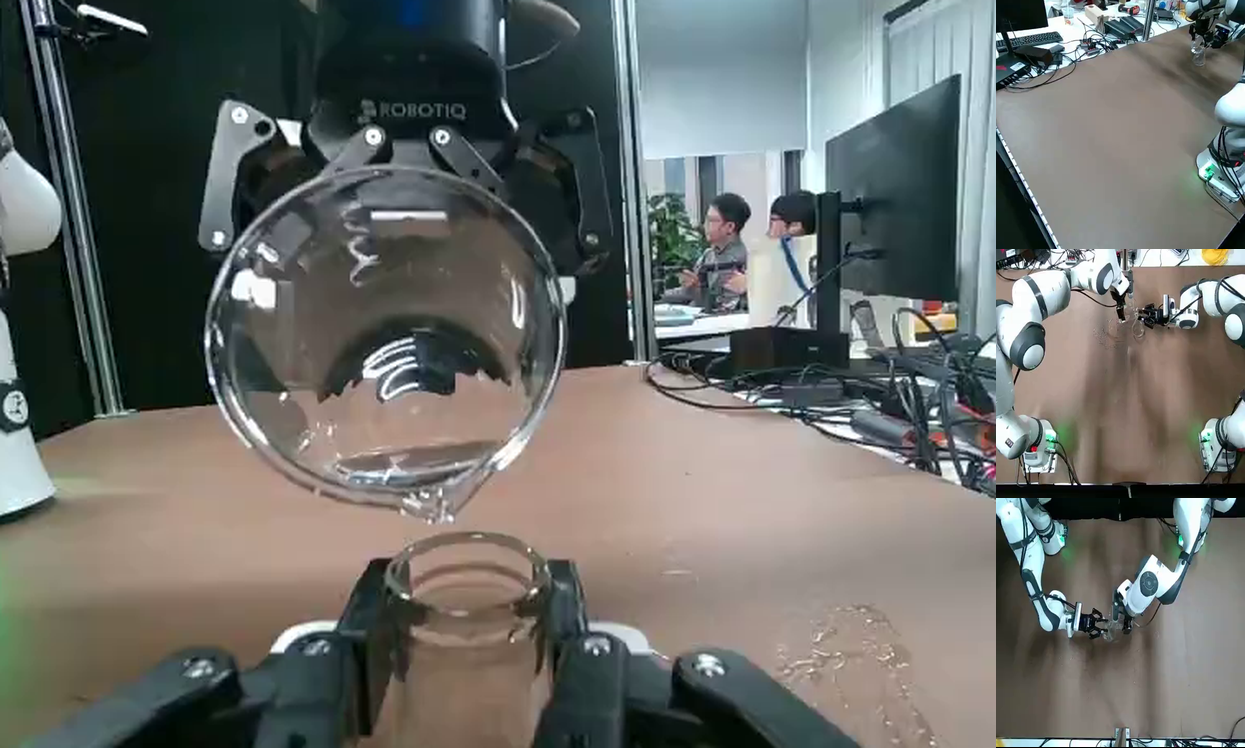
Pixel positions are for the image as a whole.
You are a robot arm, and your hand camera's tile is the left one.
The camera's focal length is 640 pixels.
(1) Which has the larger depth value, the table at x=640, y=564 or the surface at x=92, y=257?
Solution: The surface at x=92, y=257 is the more distant one.
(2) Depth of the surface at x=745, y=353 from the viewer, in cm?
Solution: The surface at x=745, y=353 sits about 106.1 cm away.
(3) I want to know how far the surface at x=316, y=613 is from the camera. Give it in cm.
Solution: 44.8 cm from the camera.
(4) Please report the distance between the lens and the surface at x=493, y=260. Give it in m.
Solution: The surface at x=493, y=260 sits about 0.184 m away.
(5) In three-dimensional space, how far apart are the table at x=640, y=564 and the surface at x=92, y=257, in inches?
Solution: About 51.3 in, straight-line.
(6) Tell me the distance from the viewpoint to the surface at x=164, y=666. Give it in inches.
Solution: The depth is 4.0 in.
